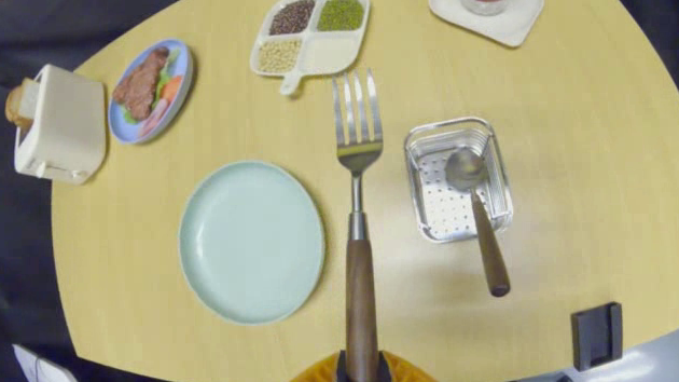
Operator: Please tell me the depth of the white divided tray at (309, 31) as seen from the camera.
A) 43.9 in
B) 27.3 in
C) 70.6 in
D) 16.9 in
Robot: D)
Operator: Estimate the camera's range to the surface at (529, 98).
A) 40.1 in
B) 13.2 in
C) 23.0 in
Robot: B)
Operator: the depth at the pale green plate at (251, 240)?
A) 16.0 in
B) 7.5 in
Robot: A)
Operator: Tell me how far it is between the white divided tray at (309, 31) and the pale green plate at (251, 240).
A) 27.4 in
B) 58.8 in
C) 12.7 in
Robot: C)
